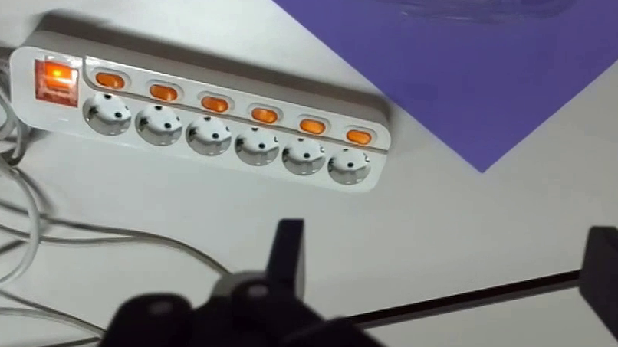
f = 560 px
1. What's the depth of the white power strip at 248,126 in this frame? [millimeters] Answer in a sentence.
The white power strip at 248,126 sits 481 mm from the camera.
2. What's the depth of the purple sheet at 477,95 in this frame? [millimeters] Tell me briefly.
The purple sheet at 477,95 sits 514 mm from the camera.
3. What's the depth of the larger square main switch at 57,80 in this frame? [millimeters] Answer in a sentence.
The larger square main switch at 57,80 sits 448 mm from the camera.
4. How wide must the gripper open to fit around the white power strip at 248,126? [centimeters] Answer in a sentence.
The width of the white power strip at 248,126 is 8.2 cm.
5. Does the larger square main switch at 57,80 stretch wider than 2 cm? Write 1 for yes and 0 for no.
1
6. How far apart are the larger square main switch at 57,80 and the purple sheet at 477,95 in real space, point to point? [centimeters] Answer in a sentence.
The direct distance between the larger square main switch at 57,80 and the purple sheet at 477,95 works out to 35.6 cm.
